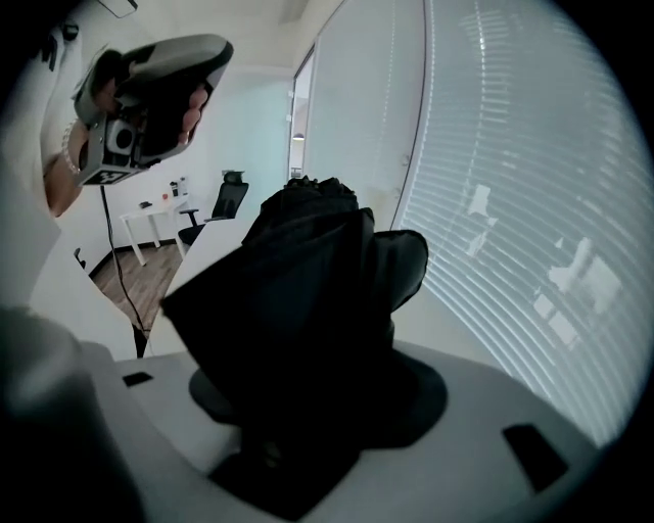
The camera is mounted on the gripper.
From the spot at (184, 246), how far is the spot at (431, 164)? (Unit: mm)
1819
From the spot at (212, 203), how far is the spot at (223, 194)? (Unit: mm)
304
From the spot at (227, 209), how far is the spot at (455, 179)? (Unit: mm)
1501
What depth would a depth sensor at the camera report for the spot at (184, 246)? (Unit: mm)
1149
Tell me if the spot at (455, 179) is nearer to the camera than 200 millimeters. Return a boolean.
false
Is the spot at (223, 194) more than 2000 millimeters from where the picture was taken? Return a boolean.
false
